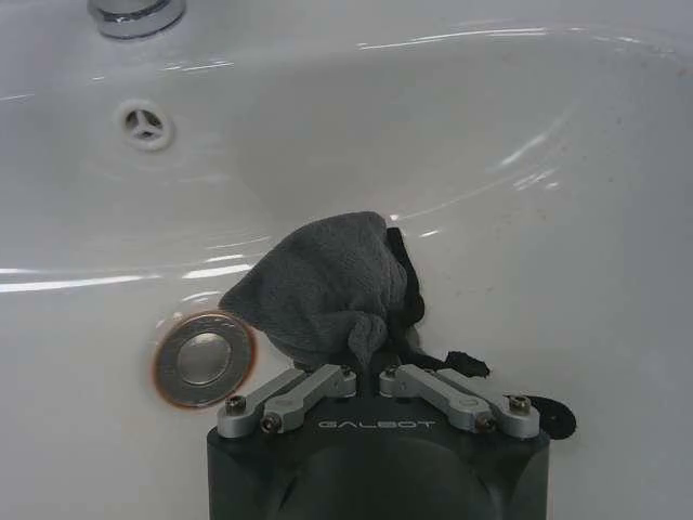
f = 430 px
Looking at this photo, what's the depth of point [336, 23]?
22.8 cm

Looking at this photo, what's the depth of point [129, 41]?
23.9 cm

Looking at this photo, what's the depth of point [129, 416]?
26.7 cm

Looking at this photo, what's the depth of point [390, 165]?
25.8 cm

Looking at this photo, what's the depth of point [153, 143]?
24.9 cm

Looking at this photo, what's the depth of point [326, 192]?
26.8 cm

